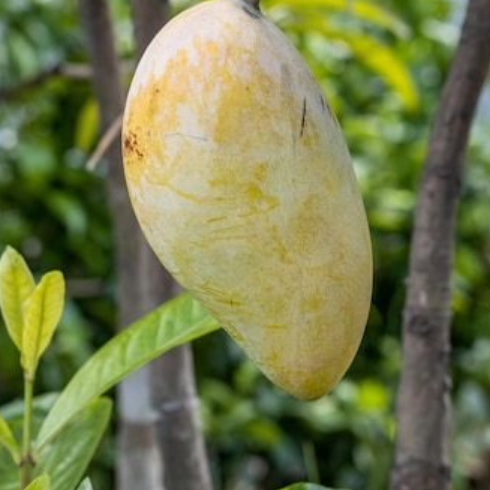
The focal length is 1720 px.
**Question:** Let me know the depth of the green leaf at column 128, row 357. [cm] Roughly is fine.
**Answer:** 64 centimetres

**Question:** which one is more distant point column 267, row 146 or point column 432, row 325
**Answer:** Point column 432, row 325

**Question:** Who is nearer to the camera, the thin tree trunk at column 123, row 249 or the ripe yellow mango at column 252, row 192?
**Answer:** The ripe yellow mango

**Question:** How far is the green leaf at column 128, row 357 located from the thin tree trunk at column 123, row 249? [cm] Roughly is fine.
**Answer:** 24 centimetres

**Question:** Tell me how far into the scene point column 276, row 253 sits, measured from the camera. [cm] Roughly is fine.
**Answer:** 54 centimetres

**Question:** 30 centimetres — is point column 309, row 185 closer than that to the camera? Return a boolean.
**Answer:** False

